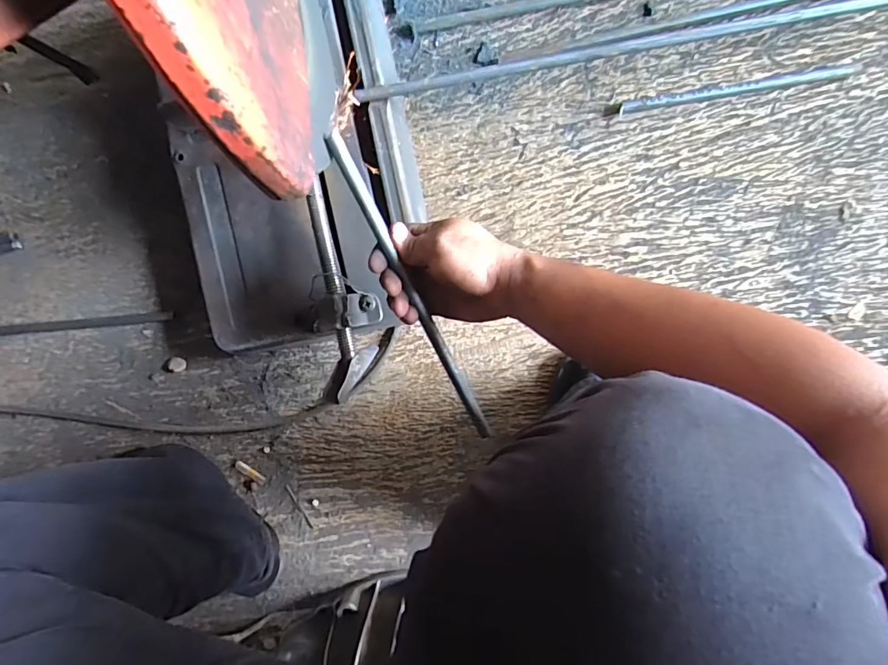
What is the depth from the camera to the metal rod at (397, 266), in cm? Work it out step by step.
Edge pixels: (329, 132), (486, 436)
Physical size across the line of sight ≈ 29.4 cm
Size in the image = √((486 − 329)² + (436 − 132)²) = 342 px
Focal length ≈ 470 px
Depth = focal length × physical size ÷ size in the image = 470 × 29.4 ÷ 342 = 40.4 cm
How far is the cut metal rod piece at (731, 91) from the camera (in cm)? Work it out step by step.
Edge pixels: (606, 111), (857, 69)
Physical size across the line of sight ≈ 28.5 cm
Size in the image = √((857 − 606)² + (111 − 69)²) = 254 px
Depth = focal length × physical size ÷ size in the image = 470 × 28.5 ÷ 254 = 52.7 cm
